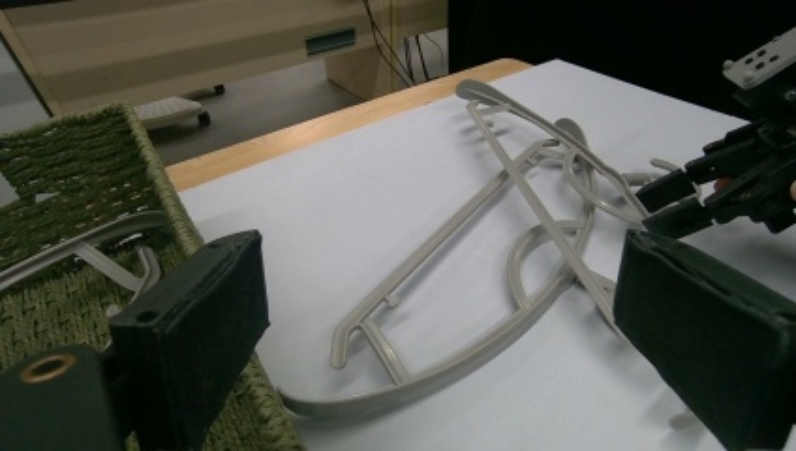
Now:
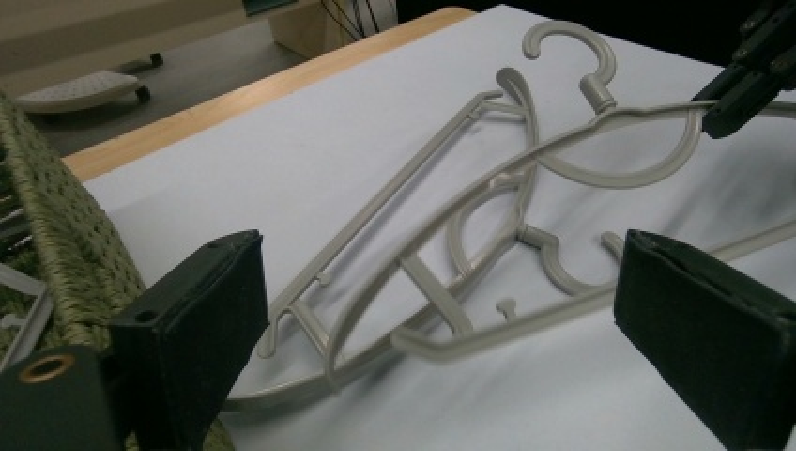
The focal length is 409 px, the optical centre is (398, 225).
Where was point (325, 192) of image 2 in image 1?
[391, 221]
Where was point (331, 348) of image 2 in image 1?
[397, 365]
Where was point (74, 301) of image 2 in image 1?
hidden
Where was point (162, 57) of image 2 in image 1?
[224, 87]
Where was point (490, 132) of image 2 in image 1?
[547, 177]
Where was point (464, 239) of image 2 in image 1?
[523, 277]
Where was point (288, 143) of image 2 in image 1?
[355, 174]
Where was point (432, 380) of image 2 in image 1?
[493, 407]
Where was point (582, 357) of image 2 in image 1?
[643, 401]
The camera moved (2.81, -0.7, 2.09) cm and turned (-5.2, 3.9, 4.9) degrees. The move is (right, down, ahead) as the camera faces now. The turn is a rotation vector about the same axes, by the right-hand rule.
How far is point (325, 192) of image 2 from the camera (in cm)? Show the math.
In image 1: (391, 221)
Lens distortion: small
With the camera's turn undone = (391, 221) rotated by (5.2, -3.9, -4.9) degrees = (361, 186)
Shift in x = 361 - 325 = 36 px
Pixels from centre = 361 - 398 = -37 px
Depth = (focal length × move right - pixels from centre × move ahead) / shift = (409 × 2.81 - (-37) × 2.09) / 36 = (1149.29 - (-77.33)) / 36 = 1226.62 / 36 = 34.1 cm
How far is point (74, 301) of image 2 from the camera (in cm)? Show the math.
In image 1: hidden, so can't triangulate
Depth ≈ 13.4 cm
